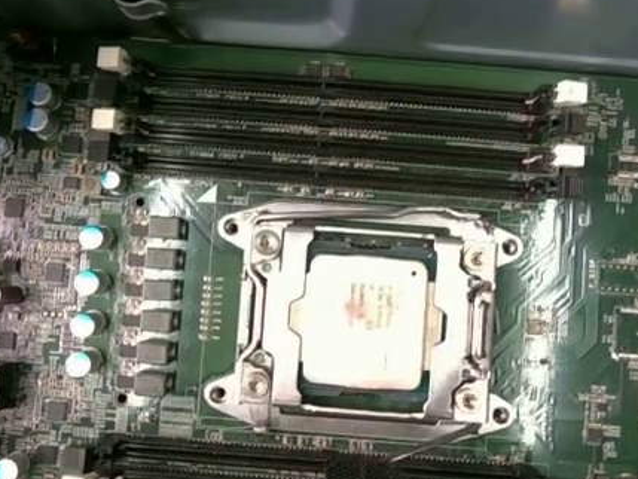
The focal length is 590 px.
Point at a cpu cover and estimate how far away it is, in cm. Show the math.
Position in the image: (263, 319)
Endpoints: (240, 316), (491, 328)
Size in pixels = √((491 - 240)² + (328 - 316)²) = 251 px
Physical size ≈ 8.2 cm
Distance = focal length × physical size / size in pixels = 590 × 8.2 / 251 = 19.3 cm
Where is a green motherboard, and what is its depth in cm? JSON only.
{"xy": [613, 363], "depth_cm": 19.7}
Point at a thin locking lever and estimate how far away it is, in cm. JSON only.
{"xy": [457, 439], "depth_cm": 19.4}
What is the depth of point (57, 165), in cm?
20.1
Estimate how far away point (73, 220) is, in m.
0.200
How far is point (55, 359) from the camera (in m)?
0.197
